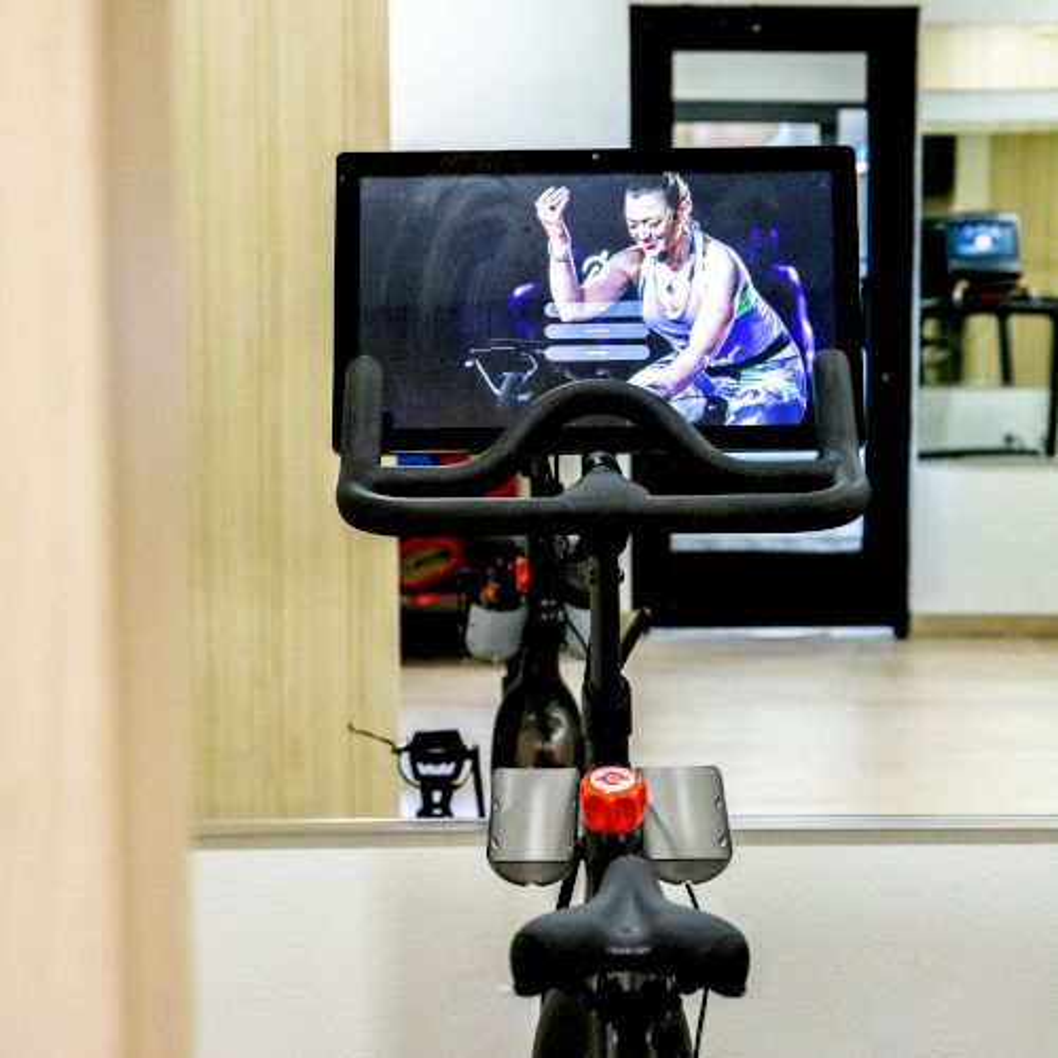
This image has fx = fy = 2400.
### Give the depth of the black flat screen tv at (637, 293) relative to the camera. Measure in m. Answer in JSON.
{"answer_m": 3.03}

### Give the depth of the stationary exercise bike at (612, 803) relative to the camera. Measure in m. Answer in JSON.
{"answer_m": 2.34}

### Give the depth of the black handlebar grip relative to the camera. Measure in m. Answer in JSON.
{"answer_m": 2.27}

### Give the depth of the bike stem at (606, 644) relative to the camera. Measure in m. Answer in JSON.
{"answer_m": 2.51}

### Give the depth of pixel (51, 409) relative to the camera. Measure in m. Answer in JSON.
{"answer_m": 1.42}

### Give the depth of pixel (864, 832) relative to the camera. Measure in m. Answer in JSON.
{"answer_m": 3.25}

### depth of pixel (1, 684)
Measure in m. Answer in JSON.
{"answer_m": 1.42}

